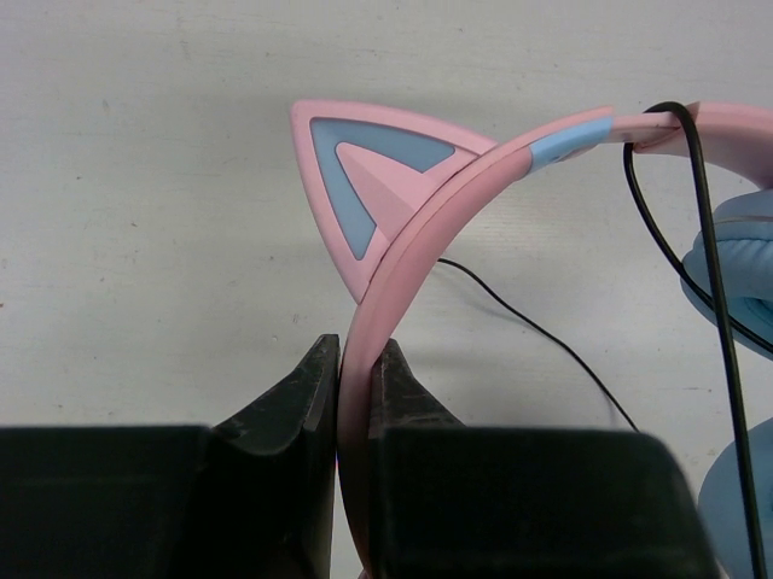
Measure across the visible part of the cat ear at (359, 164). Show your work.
Actual span ≈ 4.1 cm
Opposite edges: (293, 107), (416, 213)
Span in pixels = √((416 − 293)² + (213 − 107)²) = 162 px
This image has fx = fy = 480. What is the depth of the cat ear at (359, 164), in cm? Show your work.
Depth = focal length × actual span ÷ span in pixels = 480 × 4.1 ÷ 162 = 12.1 cm
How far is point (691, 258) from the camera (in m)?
0.15
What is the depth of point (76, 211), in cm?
31.7
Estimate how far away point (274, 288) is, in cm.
33.0
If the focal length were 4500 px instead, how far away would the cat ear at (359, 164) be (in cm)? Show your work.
Depth = focal length × actual span ÷ span in pixels = 4500 × 4.1 ÷ 162 = 113.9 cm
